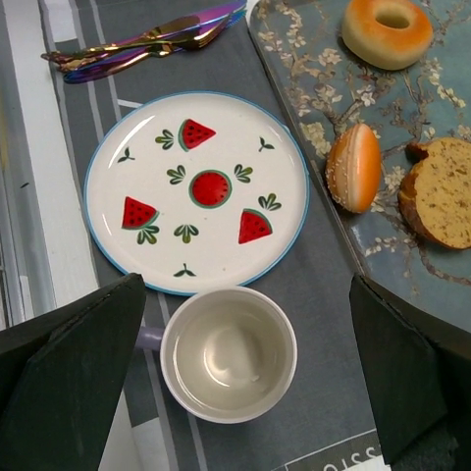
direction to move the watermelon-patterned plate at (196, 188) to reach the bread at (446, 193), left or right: right
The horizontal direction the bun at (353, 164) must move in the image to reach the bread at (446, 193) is right.
